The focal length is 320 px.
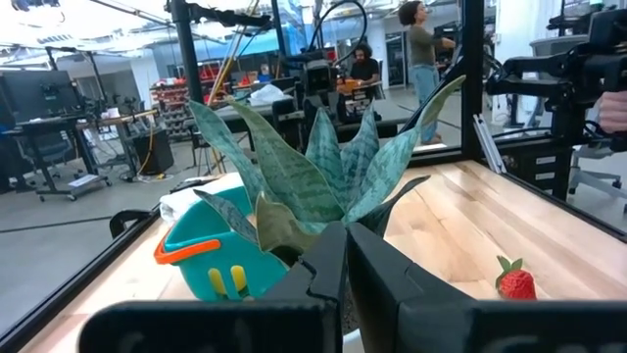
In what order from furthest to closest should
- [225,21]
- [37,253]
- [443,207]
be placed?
1. [37,253]
2. [225,21]
3. [443,207]

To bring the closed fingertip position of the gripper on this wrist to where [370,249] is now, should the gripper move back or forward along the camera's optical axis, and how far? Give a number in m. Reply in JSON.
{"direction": "back", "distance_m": 0.028}

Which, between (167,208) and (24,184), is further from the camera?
(24,184)

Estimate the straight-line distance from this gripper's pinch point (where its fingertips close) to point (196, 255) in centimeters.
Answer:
29.8

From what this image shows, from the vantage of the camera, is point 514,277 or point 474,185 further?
point 474,185

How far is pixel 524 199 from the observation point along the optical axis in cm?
56.9

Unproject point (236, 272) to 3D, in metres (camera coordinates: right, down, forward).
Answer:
(-0.094, 0.109, 0.375)

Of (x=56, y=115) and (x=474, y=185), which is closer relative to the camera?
(x=474, y=185)

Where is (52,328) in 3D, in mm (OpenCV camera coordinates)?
(-342, 193, 407)

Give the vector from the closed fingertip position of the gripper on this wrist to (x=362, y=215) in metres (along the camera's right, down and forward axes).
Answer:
(0.013, -0.001, 0.051)

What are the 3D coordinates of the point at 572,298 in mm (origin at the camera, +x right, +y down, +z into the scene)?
(277, 128, 338)

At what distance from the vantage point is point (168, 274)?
0.504 m

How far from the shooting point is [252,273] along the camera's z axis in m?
0.378

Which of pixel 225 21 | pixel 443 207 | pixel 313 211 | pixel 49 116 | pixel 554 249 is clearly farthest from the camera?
pixel 49 116

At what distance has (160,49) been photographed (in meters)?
4.455

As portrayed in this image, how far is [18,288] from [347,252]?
9.561ft

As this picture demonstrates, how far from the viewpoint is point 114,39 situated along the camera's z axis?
4.302m

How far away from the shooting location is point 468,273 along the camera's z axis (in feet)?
1.321

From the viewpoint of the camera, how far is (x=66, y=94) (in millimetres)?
3729

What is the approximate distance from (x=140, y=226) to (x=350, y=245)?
0.697 meters

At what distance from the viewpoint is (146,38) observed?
4.374 m

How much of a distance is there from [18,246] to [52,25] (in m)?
3.082

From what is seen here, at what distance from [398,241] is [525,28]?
12.721 feet

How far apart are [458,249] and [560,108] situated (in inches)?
21.83

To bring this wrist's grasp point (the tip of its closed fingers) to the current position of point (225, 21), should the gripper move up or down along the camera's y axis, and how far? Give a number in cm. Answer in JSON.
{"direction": "up", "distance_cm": 57.3}

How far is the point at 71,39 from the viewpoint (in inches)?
165.40

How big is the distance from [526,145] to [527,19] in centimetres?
342.5
